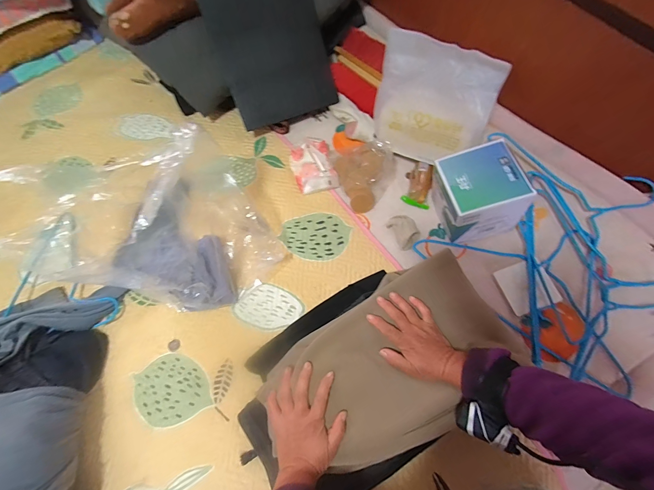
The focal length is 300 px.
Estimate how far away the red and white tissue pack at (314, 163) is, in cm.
69.7
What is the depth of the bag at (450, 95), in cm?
60.0
